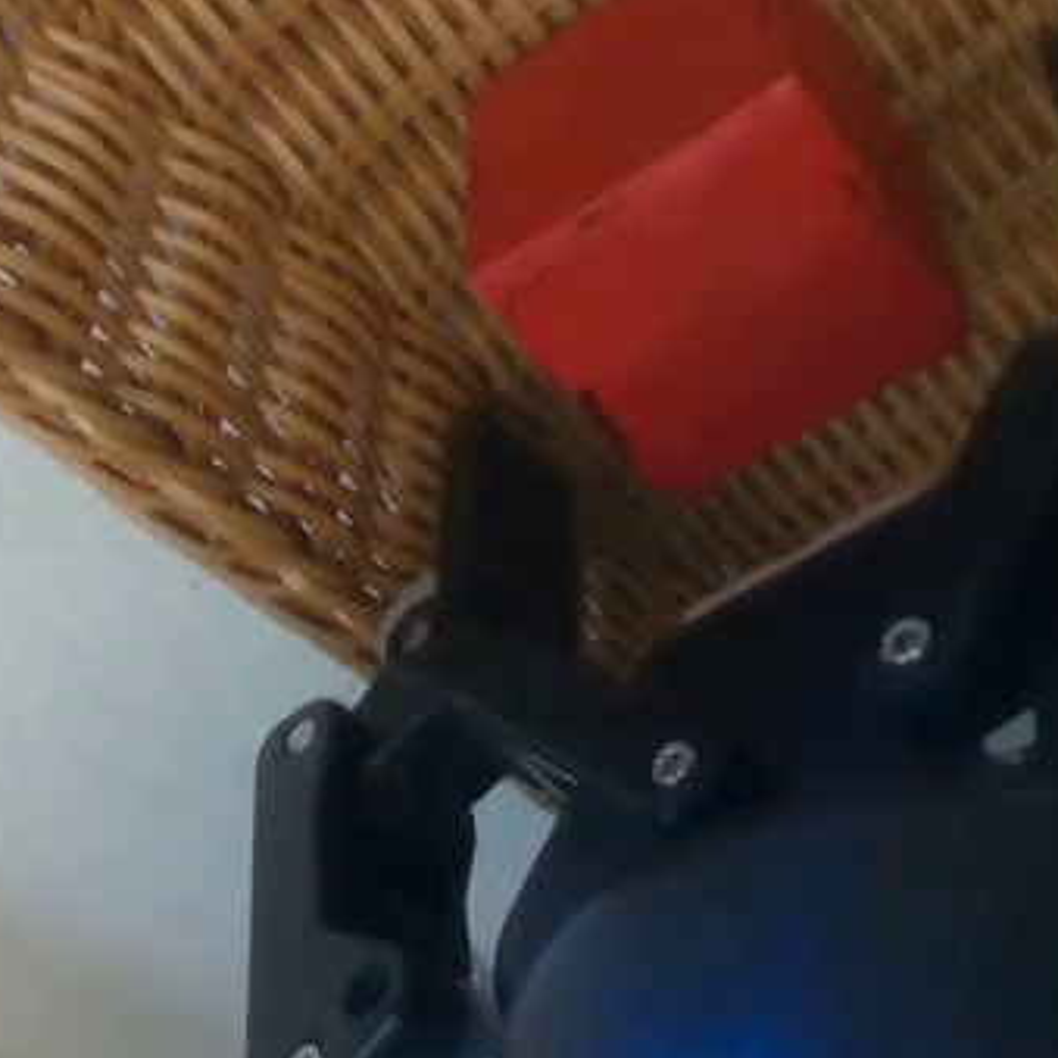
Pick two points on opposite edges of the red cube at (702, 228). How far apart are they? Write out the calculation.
Real size ≈ 6.7 cm
Endpoints: (569, 28), (830, 420)
Size in pixels = √((830 - 569)² + (420 - 28)²) = 471 px
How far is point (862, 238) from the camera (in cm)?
23.2
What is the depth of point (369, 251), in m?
0.294
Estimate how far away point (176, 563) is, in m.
0.354
